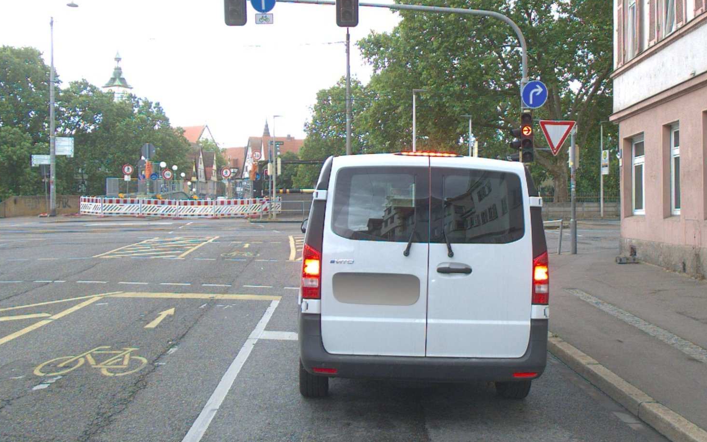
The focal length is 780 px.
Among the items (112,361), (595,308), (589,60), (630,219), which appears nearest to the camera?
(112,361)

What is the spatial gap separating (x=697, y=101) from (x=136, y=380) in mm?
11604

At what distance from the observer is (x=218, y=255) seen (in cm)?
1942

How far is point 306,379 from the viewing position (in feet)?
17.5

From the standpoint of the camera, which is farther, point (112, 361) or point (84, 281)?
point (84, 281)

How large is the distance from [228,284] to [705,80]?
905 centimetres

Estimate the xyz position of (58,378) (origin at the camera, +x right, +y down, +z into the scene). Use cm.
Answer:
(-252, 128, 676)

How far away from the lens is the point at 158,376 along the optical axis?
22.7ft

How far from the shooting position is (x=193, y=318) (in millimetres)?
10116

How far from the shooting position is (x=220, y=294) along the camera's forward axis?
12.3m

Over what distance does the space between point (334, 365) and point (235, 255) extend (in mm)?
14063

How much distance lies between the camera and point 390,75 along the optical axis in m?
43.7

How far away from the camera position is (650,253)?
1697 centimetres

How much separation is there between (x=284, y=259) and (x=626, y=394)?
1267 centimetres

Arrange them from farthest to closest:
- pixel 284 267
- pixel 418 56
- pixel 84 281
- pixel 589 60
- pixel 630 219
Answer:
pixel 589 60, pixel 418 56, pixel 630 219, pixel 284 267, pixel 84 281

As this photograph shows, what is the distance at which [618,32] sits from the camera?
19.2 meters

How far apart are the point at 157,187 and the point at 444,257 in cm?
4708

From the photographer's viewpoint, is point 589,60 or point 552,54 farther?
point 589,60

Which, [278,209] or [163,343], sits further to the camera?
[278,209]

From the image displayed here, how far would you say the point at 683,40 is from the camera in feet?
48.2

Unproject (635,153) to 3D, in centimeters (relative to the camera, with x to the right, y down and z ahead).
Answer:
(691, -157, 1874)

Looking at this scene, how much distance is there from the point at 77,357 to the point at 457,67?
4025 centimetres

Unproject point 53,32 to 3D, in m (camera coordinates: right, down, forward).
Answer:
(-17.63, -10.55, 46.27)
